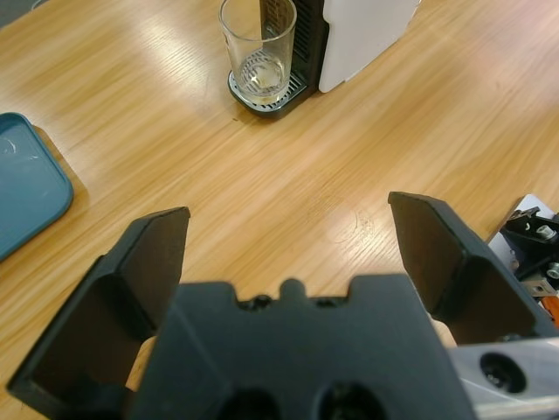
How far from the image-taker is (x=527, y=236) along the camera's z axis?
28.2 centimetres

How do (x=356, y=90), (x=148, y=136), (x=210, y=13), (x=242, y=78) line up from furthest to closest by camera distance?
(x=210, y=13) > (x=356, y=90) > (x=148, y=136) > (x=242, y=78)

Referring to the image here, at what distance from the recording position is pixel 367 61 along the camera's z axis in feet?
1.181

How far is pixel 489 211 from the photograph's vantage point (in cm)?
31.8

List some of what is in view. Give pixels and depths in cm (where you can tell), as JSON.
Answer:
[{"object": "coffee", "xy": [259, 80], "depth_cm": 28.0}, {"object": "clear drinking glass", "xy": [258, 52]}]

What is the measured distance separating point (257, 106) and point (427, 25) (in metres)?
0.316

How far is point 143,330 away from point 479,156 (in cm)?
41.4

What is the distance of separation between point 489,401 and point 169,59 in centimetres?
45.0

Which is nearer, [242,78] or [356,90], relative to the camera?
[242,78]

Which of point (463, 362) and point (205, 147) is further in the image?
point (205, 147)

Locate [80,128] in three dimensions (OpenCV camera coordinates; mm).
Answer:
(-256, -124, 322)

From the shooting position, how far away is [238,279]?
283 millimetres

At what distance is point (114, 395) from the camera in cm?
5.7

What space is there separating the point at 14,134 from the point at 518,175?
644 mm

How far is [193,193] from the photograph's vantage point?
307mm

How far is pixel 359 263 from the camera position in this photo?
294mm

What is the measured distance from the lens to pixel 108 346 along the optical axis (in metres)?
0.073

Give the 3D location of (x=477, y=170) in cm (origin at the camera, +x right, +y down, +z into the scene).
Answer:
(24.7, -7.3, 33.3)
